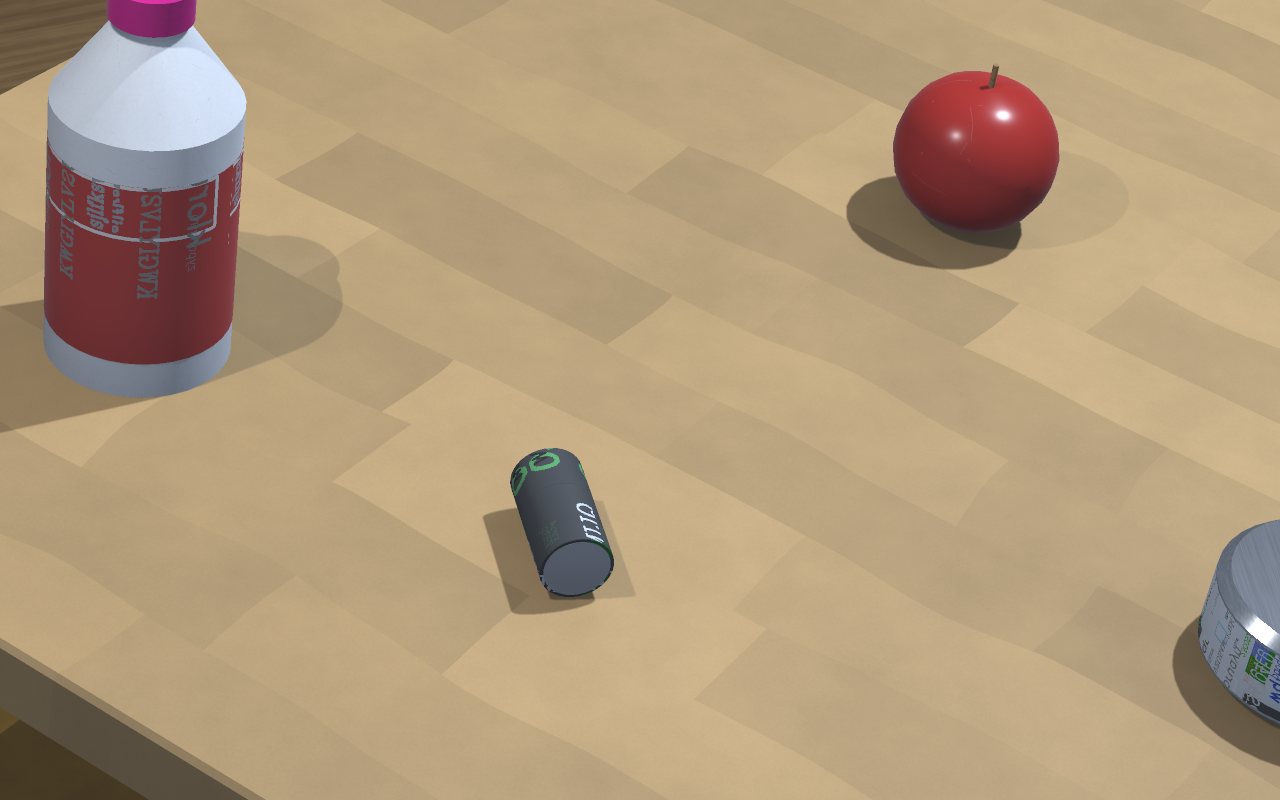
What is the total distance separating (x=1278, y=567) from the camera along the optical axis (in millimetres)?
1033

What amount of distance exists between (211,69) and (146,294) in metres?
0.083

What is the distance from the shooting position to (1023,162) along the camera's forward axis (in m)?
1.204

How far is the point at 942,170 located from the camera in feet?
3.956

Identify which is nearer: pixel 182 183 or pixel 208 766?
pixel 208 766

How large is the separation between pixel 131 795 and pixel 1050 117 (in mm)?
1213

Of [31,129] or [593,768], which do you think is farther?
[31,129]

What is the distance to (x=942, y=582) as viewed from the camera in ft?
3.469

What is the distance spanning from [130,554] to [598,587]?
158 mm

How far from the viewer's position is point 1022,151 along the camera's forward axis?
1.204m

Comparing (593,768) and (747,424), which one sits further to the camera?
(747,424)

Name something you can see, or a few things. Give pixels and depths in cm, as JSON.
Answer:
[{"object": "battery", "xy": [561, 522], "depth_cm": 101.6}]

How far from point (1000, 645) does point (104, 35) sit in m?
0.371

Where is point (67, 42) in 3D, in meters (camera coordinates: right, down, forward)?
(-0.416, -0.260, 2.183)

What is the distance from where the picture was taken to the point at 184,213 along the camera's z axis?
1038 millimetres

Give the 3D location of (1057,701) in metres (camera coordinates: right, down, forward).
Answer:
(0.141, 0.102, 1.015)

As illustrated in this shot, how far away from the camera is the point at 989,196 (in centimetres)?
120.6

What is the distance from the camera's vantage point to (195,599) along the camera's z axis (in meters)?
0.998
